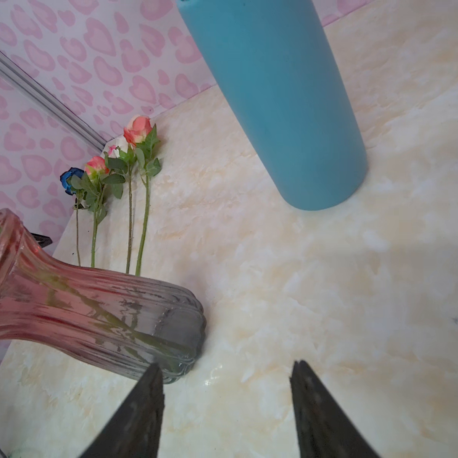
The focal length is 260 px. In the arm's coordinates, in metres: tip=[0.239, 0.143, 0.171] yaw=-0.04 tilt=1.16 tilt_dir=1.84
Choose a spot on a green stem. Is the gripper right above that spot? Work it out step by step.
Green stem: at (140, 264)
Spot straight below the gripper: (337, 396)
Offset right in the image ≈ -0.278 m
Offset up in the image ≈ 0.187 m
Image right, in the arm's axes = (cos(yaw), sin(yaw)) = (cos(-0.04), sin(-0.04)) = (0.999, -0.040)
Image up, in the arm's axes = (-sin(yaw), cos(yaw)) = (0.040, 0.999)
Move = offset right × image right + offset up × image up = -0.278 × (0.999, -0.040) + 0.187 × (0.040, 0.999) = (-0.270, 0.198) m
New position = tip + move = (0.239, 0.143) + (-0.270, 0.198) = (-0.031, 0.341) m
Distance to move = √((-0.270)² + 0.198²) = 0.335 m
Lined up (within 0.02 m)? 0.335 ≥ 0.02, so no
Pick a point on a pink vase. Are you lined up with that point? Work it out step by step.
Pink vase: at (124, 321)
Spot straight below the gripper: (337, 396)
Offset right in the image ≈ -0.149 m
Offset up in the image ≈ 0.056 m
Image right, in the arm's axes = (cos(yaw), sin(yaw)) = (cos(-0.04), sin(-0.04)) = (0.999, -0.040)
Image up, in the arm's axes = (-sin(yaw), cos(yaw)) = (0.040, 0.999)
Move = offset right × image right + offset up × image up = -0.149 × (0.999, -0.040) + 0.056 × (0.040, 0.999) = (-0.147, 0.062) m
New position = tip + move = (0.239, 0.143) + (-0.147, 0.062) = (0.092, 0.205) m
Distance to move = √((-0.147)² + 0.062²) = 0.160 m
Lined up (within 0.02 m)? 0.160 ≥ 0.02, so no
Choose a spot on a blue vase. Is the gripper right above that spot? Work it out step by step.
Blue vase: at (262, 40)
Spot straight below the gripper: (337, 396)
Offset right in the image ≈ 0.041 m (measured parallel to the ground, though from here the point appears left of the landing spot)
Offset up in the image ≈ 0.168 m
Image right, in the arm's axes = (cos(yaw), sin(yaw)) = (cos(-0.04), sin(-0.04)) = (0.999, -0.040)
Image up, in the arm's axes = (-sin(yaw), cos(yaw)) = (0.040, 0.999)
Move = offset right × image right + offset up × image up = 0.041 × (0.999, -0.040) + 0.168 × (0.040, 0.999) = (0.048, 0.166) m
New position = tip + move = (0.239, 0.143) + (0.048, 0.166) = (0.287, 0.309) m
Distance to move = √(0.048² + 0.166²) = 0.173 m
Lined up (within 0.02 m)? 0.173 ≥ 0.02, so no
